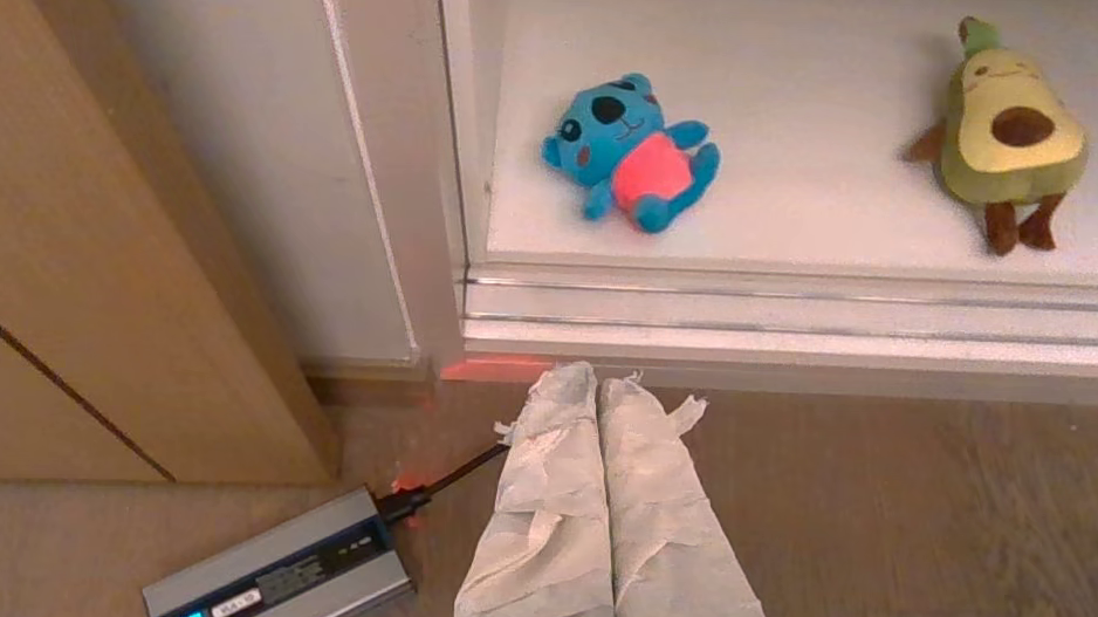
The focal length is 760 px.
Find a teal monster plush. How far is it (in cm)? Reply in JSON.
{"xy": [616, 149], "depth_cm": 74.5}
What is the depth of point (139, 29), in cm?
41.3
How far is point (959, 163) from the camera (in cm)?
76.7
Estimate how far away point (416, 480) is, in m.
0.758
